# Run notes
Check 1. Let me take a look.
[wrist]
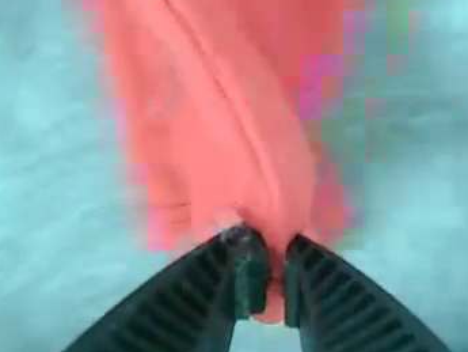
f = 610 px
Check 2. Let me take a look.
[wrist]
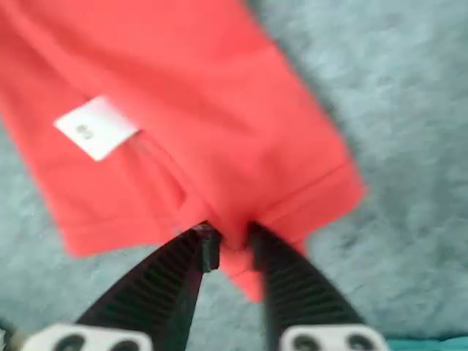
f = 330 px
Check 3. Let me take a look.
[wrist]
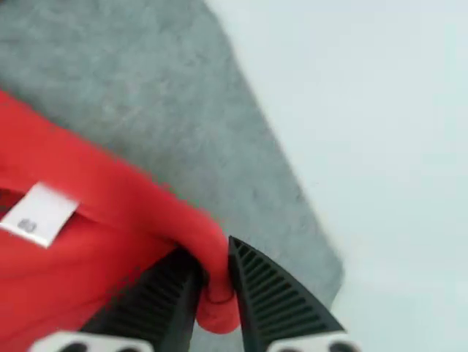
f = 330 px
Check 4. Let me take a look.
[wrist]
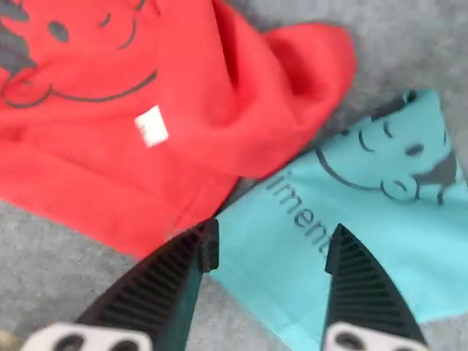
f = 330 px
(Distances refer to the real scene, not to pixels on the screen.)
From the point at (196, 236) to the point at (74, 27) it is 5.3 in.
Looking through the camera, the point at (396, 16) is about 7.2 in away.
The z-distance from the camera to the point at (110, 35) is 6.9 in.
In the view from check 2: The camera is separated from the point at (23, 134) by 5.7 in.
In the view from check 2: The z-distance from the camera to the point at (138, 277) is 3.8 in.
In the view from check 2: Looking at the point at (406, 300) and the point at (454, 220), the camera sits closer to the point at (454, 220).
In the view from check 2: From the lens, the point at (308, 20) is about 4.9 in away.
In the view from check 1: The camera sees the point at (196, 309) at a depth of 4.2 in.
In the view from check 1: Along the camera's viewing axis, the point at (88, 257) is 10.4 in out.
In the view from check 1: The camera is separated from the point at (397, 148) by 9.6 in.
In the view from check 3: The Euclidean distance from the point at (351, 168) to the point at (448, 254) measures 6.7 in.
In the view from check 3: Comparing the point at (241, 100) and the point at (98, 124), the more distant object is the point at (241, 100).
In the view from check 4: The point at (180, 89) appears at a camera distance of 7.0 in.
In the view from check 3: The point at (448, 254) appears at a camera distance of 16.7 in.
